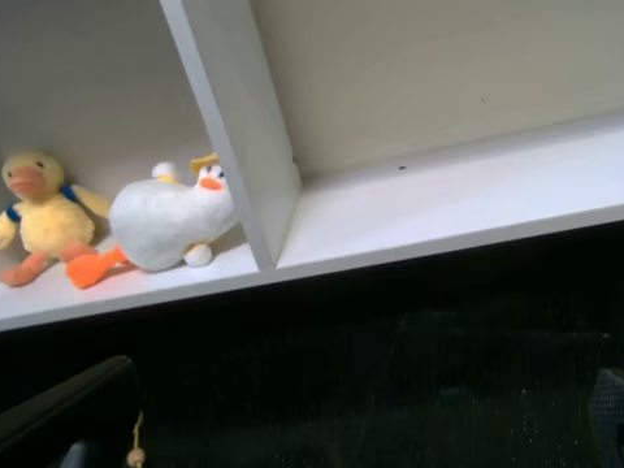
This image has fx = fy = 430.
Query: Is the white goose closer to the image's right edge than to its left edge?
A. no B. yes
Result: A. no
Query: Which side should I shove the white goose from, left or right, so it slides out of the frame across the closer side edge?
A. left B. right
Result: B. right
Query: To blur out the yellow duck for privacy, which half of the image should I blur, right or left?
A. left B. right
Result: A. left
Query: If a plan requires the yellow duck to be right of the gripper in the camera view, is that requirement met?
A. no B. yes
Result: A. no
